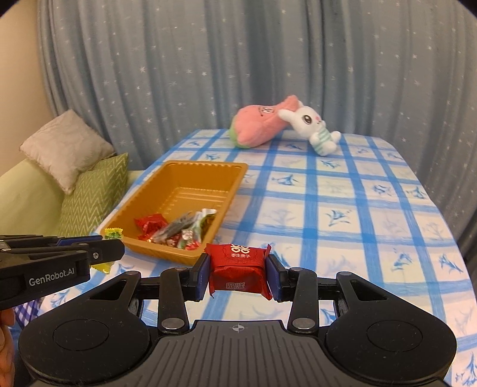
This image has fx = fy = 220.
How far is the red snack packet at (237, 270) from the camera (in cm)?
13.7
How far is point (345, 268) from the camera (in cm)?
31.6
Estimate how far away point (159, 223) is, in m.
0.41
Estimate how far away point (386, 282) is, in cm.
27.7
